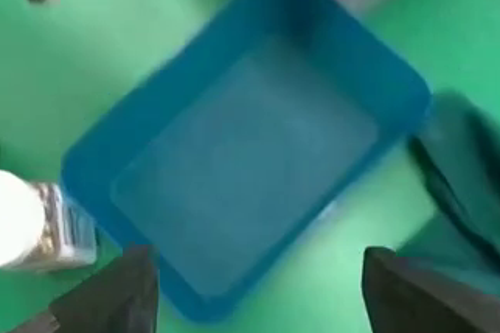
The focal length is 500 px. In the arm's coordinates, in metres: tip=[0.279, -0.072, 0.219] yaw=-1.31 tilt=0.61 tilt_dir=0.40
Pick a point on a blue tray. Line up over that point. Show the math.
Blue tray: at (241, 143)
Where the gripper would land: (265, 290)
Offset right in the image ≈ -0.014 m
Offset up in the image ≈ 0.097 m
Image right, in the arm's axes = (cos(yaw), sin(yaw)) = (cos(-1.31), sin(-1.31)) = (0.258, -0.966)
Image up, in the arm's axes = (-sin(yaw), cos(yaw)) = (0.966, 0.258)
Move = offset right * image right + offset up * image up = -0.014 * (0.258, -0.966) + 0.097 * (0.966, 0.258) = (0.090, 0.039) m
Goal = tip + move = (0.279, -0.072) + (0.090, 0.039) = (0.369, -0.033) m
Distance to move = sqrt(0.090^2 + 0.039^2) = 0.098 m
Lined up before the move (within 0.02 m)? 0.098 >= 0.02, so no
